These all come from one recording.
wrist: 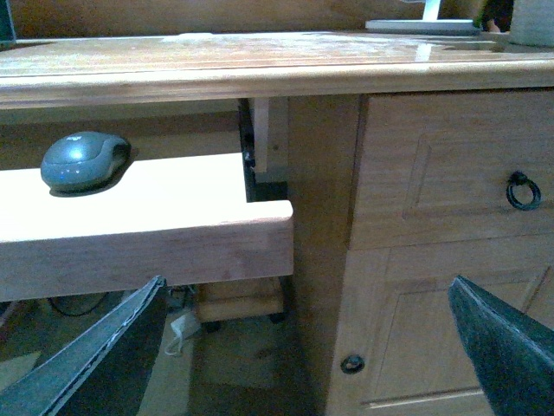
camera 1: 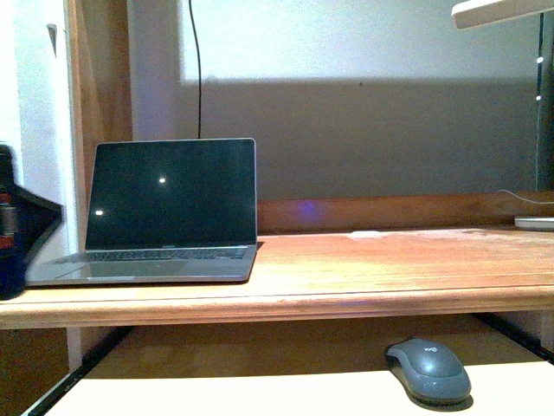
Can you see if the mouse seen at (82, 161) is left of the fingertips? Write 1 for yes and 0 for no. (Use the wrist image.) 1
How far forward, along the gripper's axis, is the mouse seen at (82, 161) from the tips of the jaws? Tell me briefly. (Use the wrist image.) Around 0.170m forward.
